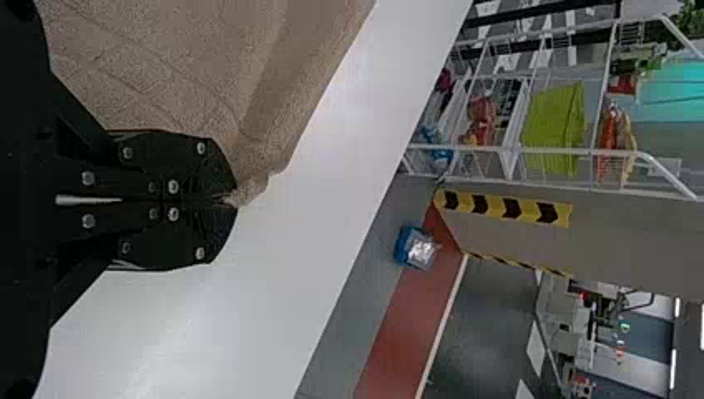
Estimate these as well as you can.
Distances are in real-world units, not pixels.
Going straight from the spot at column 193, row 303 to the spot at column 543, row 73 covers two hundred nine centimetres.
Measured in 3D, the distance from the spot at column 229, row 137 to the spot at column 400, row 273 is one hundred ninety-nine centimetres.
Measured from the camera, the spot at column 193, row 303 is twenty-eight centimetres away.
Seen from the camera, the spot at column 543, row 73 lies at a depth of one hundred eighty-eight centimetres.
